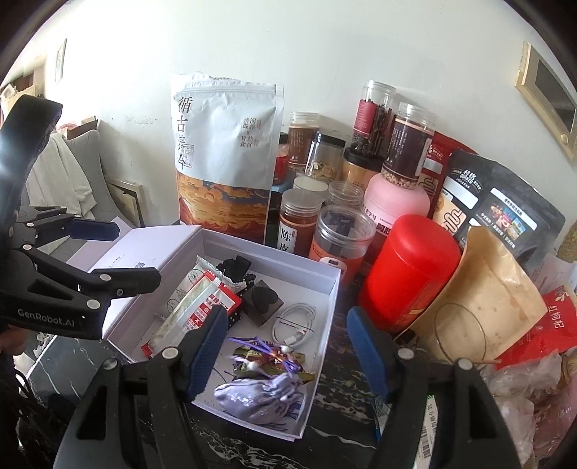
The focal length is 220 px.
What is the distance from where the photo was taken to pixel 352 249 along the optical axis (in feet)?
0.940

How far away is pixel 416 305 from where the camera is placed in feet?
0.790

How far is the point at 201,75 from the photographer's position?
21.6 centimetres

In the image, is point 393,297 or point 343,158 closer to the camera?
point 393,297

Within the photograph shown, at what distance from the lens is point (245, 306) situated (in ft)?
0.890

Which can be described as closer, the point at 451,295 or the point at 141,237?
the point at 451,295

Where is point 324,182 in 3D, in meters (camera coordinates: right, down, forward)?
(0.066, -0.119, 0.377)

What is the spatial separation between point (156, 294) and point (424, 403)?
30.2cm

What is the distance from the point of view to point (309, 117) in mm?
356

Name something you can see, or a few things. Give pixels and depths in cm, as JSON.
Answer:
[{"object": "purple tassel charm", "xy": [260, 393], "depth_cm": 15.0}]

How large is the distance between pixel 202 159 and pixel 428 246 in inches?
12.36

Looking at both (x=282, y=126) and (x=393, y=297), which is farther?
(x=282, y=126)

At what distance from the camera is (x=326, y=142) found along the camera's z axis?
13.75 inches

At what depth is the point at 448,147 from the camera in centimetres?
28.9

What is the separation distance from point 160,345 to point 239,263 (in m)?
0.167

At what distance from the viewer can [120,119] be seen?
57.8 cm

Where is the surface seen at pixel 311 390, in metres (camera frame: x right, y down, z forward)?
(0.024, 0.133, 0.179)

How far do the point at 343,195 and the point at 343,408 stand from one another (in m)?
0.304
